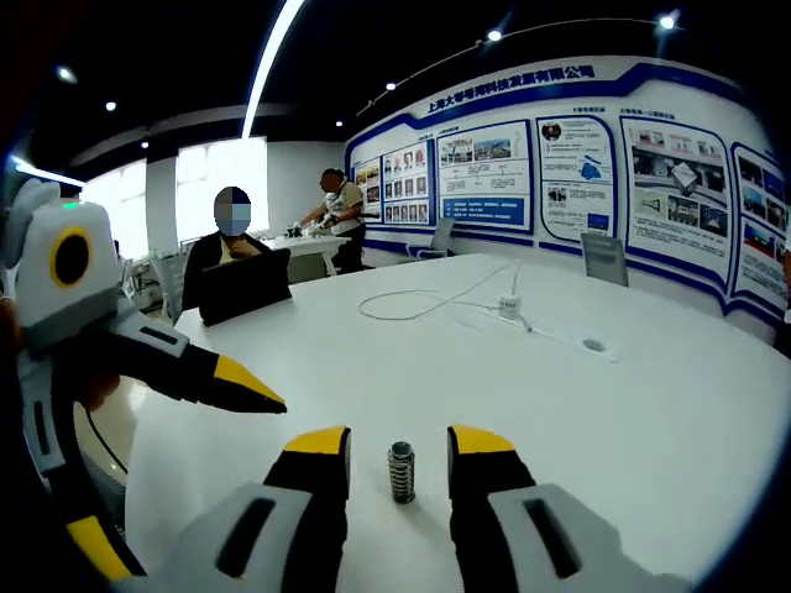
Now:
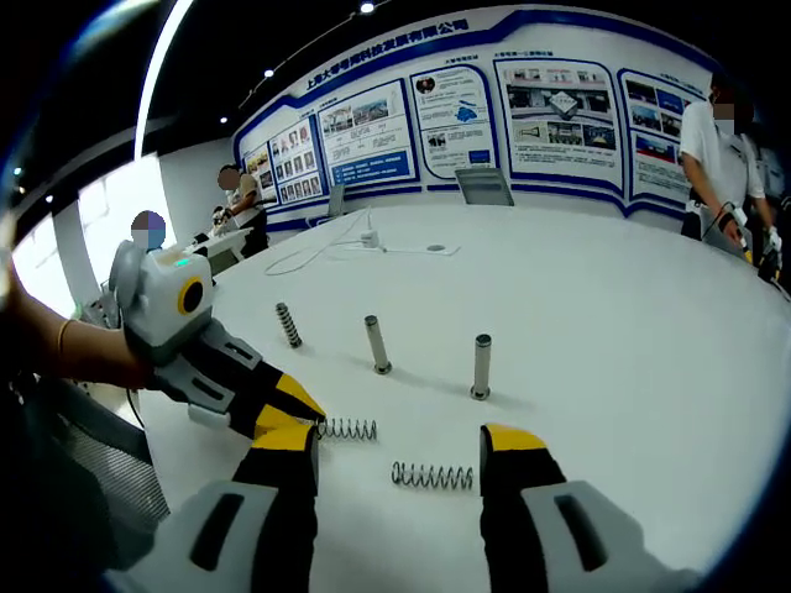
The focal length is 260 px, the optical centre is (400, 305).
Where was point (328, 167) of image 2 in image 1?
[439, 197]
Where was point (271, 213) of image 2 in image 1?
[371, 228]
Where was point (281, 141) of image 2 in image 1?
[394, 159]
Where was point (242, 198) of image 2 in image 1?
[347, 207]
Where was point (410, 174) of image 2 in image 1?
[524, 225]
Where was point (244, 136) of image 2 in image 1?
[357, 145]
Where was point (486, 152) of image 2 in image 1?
[605, 218]
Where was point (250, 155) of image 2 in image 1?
[361, 165]
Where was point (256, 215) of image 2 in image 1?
[356, 227]
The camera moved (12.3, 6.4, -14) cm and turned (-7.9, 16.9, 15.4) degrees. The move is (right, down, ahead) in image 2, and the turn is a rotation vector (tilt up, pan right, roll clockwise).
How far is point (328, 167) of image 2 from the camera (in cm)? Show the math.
Match in image 1: (439, 197)
Lens distortion: too large to triangulate
Depth by eye ≈ 268.7 cm
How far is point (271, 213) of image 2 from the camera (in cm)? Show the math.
Match in image 1: (371, 228)
Lens distortion: too large to triangulate
Depth by eye ≈ 372.7 cm
